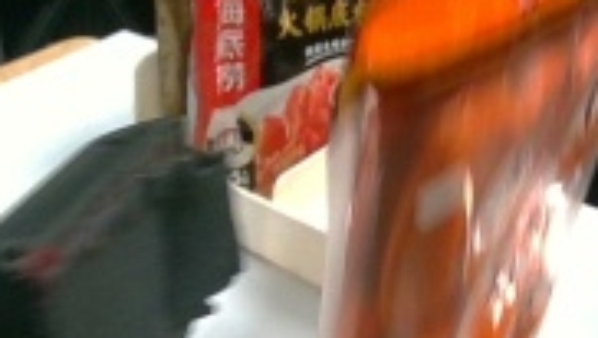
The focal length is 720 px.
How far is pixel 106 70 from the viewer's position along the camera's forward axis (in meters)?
0.626

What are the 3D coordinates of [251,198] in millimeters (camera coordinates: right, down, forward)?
(-26, 17, 421)

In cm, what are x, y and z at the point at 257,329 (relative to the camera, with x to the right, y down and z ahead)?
(-2.1, 8.9, 40.7)

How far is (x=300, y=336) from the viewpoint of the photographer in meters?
0.406

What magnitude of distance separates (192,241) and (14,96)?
0.521 metres

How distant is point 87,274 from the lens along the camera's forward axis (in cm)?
7.2

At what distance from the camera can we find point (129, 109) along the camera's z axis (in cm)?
57.8

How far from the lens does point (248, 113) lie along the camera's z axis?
0.444 metres

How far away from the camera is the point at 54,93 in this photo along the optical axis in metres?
0.584

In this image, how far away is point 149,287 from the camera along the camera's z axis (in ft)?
0.272

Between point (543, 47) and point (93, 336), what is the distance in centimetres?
12.9

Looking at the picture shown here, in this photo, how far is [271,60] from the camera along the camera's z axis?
0.436m

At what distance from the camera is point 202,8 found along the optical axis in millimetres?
403

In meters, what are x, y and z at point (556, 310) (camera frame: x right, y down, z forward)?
(0.167, 0.092, 0.447)
